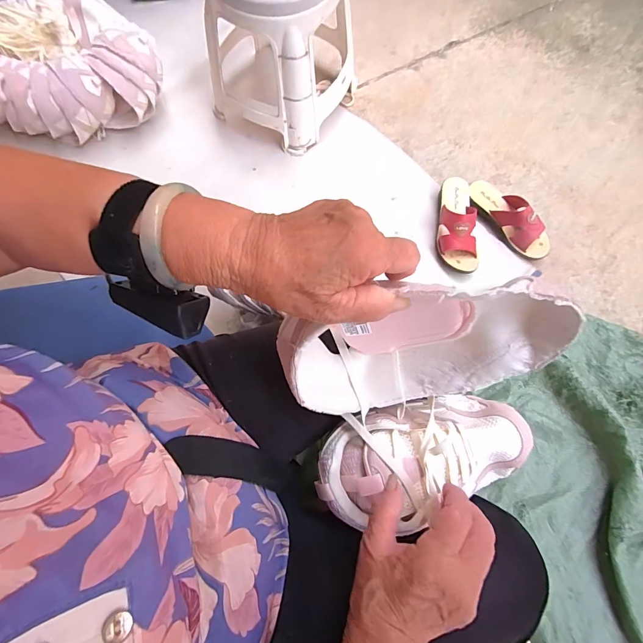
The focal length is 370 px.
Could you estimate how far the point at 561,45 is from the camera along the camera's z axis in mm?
1018

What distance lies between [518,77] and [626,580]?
1.16 metres

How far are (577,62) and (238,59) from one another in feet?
2.99

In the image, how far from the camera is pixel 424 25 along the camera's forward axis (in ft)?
3.39

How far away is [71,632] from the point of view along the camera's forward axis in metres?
0.16

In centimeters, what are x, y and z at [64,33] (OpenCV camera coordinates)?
(-56.2, -63.1, 80.7)

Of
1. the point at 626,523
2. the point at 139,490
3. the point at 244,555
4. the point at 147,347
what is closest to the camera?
the point at 139,490

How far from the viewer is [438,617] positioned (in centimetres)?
24.3

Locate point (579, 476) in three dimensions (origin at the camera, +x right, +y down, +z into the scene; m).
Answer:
(0.498, 0.300, 0.712)

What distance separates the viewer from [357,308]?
22.2 centimetres

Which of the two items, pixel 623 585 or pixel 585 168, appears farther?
pixel 585 168

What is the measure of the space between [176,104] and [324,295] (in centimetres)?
102.9

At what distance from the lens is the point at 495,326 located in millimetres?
286

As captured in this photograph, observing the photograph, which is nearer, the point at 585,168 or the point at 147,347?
the point at 147,347

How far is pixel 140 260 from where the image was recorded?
0.22 metres

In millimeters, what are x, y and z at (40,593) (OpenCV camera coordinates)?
(-117, 113, 153)

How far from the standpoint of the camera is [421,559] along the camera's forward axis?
24.1 cm

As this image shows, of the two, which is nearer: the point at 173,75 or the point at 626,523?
the point at 626,523

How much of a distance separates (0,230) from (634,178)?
1214 millimetres

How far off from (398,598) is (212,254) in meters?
0.25

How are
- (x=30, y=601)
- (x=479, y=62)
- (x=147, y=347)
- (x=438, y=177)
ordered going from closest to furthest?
(x=30, y=601), (x=147, y=347), (x=438, y=177), (x=479, y=62)

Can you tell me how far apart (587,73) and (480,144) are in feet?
1.31

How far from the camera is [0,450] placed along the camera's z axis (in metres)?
0.16
